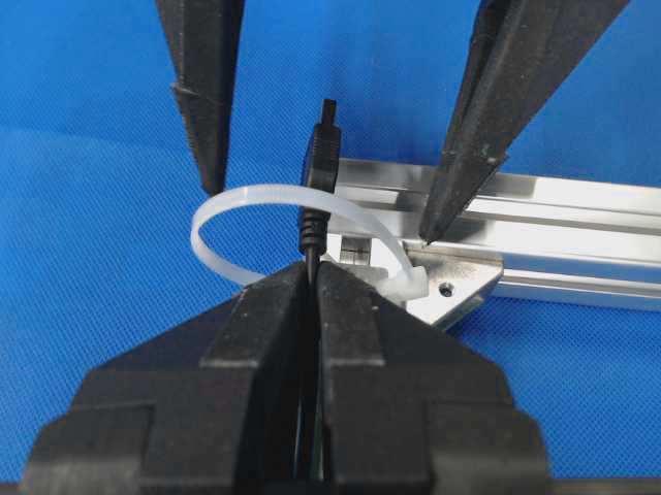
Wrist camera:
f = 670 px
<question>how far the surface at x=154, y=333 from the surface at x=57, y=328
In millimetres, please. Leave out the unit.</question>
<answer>31</answer>
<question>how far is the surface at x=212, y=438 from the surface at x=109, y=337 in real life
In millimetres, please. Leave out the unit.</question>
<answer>149</answer>
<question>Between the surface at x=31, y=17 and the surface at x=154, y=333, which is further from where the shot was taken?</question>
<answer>surface at x=31, y=17</answer>
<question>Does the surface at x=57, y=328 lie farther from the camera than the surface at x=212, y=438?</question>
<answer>Yes.</answer>
